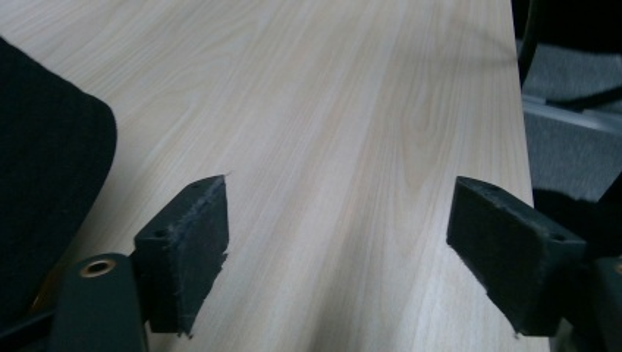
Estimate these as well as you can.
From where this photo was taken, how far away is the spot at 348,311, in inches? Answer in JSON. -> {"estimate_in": 5.8}
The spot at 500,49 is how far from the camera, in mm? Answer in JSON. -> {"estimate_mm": 286}
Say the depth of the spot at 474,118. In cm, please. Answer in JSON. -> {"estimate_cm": 23.0}
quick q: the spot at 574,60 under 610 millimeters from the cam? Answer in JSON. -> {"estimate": false}
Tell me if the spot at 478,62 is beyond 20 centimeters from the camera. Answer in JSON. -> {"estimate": true}
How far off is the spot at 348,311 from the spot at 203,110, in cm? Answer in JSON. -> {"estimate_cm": 16.2}
